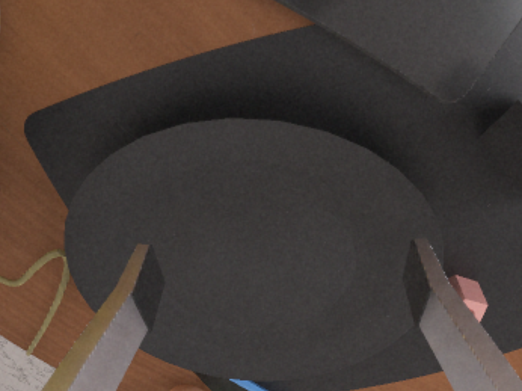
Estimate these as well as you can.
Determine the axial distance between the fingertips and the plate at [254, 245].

I'd say 0.046 meters.

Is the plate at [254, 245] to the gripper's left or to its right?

Left!

